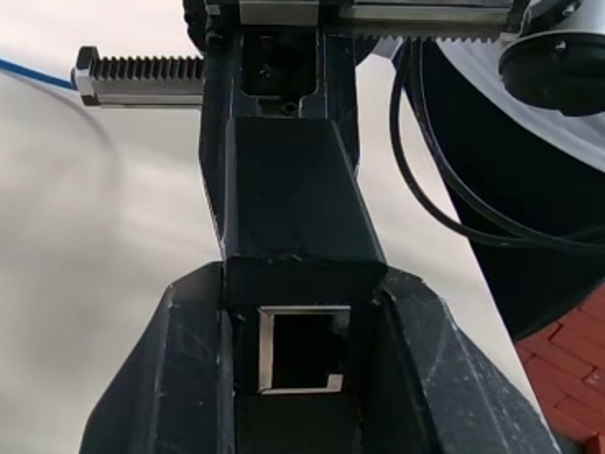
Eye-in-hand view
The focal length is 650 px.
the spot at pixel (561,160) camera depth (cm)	72.1
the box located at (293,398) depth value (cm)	8.6
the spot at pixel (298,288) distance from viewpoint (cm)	8.2
